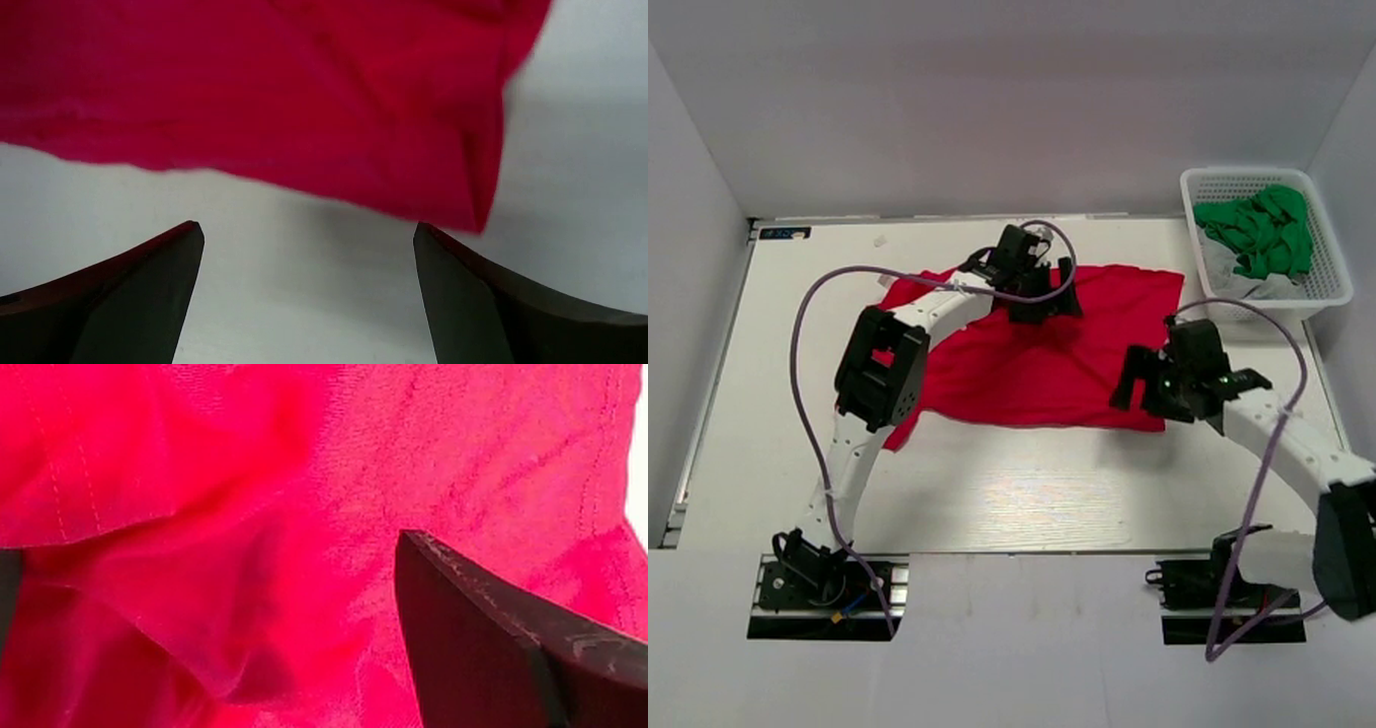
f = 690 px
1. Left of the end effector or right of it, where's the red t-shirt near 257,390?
right
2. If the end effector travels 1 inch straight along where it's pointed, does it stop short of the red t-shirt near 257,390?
yes
